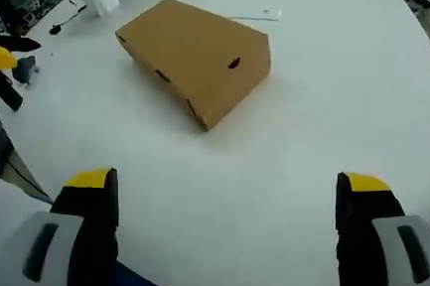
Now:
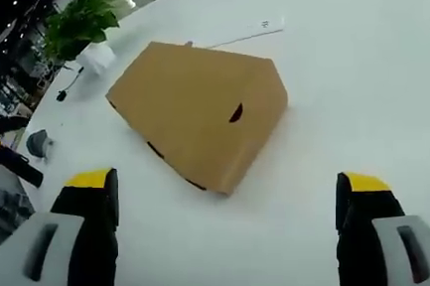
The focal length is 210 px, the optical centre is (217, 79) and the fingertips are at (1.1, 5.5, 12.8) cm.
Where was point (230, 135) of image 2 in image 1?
[226, 77]
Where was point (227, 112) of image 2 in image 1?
[227, 60]
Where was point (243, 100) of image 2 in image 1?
[241, 56]
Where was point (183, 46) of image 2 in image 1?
[195, 7]
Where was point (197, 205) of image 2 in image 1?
[179, 134]
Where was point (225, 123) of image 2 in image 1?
[224, 67]
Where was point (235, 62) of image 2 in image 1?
[238, 29]
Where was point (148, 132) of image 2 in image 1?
[158, 63]
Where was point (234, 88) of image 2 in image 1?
[235, 46]
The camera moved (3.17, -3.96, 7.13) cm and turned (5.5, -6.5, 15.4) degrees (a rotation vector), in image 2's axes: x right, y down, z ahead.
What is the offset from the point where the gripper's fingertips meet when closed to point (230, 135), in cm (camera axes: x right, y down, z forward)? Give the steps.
Match in image 1: (226, 77)
Lens distortion: small
Without the rotation = (226, 77) rotated by (-5.5, 6.5, -15.4) degrees = (252, 91)
Parallax in y = 91 - 135 = -44 px
Pixels from centre = 91 - 79 = 12 px
Depth = (focal length * move down - pixels from centre * move ahead) / parallax = (210 * (-3.96) - 12 * 7.13) / (-44) = (-831.6 - 85.56) / (-44) = -917.16 / (-44) = 20.8 cm
Right of the camera ~ 1.4 cm
Down from the camera ~ 5.8 cm
From the fingertips = (right, down, depth) - fingertips = (1.4, 5.8, 20.8) - (1.1, 5.5, 12.8) = (0.3, 0.3, 8.0) cm
Between the fingers? no
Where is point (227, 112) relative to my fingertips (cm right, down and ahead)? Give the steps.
Match in image 1: (227, 60)
Lens distortion: small
Without the rotation = (227, 60) rotated by (-5.5, 6.5, -15.4) degrees = (248, 75)
Parallax in y = 75 - 112 = -37 px
Pixels from centre = 75 - 79 = -4 px
Depth = (focal length * move down - pixels from centre * move ahead) / parallax = (210 * (-3.96) - (-4) * 7.13) / (-37) = (-831.6 - (-28.52)) / (-37) = -803.08 / (-37) = 21.7 cm
Right of the camera = (x - centre x) * depth / focal length = (227 - 217) * 21.7 / 210 = 1.0 cm
Down from the camera = (y - centre y) * depth / focal length = (112 - 79) * 21.7 / 210 = 3.4 cm
From the fingertips = (right, down, depth) - fingertips = (1.0, 3.4, 21.7) - (1.1, 5.5, 12.8) = (-0.1, -2.1, 8.9) cm
Between the fingers? no
